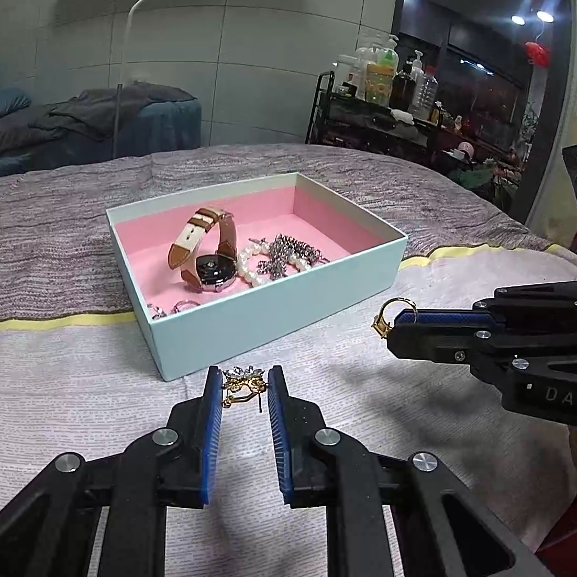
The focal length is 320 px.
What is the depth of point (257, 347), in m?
0.20
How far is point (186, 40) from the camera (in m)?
1.14
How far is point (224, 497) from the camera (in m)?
0.13
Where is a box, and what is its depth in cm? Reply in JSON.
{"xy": [239, 319], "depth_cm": 17.6}
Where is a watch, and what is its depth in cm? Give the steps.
Location: (210, 272)
Endpoints: (201, 290), (203, 208)
Apparent size = √((203 - 201)² + (290 - 208)²) = 82 px
True size ≈ 6.1 cm
Distance from the camera = focal length × true size / apparent size = 320 × 6.1 / 82 = 23.8 cm
